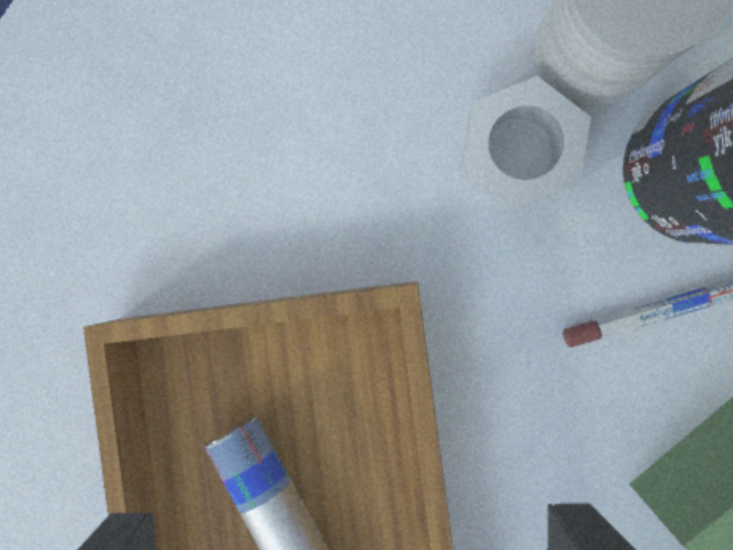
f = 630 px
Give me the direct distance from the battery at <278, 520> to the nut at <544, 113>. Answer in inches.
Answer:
roughly 6.5 inches
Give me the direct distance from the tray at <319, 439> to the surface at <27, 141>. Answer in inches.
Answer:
roughly 6.5 inches
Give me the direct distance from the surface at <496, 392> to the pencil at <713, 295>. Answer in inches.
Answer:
roughly 3.2 inches
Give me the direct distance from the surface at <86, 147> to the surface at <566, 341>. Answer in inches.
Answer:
roughly 7.7 inches
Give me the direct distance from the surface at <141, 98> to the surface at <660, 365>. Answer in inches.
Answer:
roughly 8.6 inches
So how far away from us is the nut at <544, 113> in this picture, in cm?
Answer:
21.1 centimetres or so.
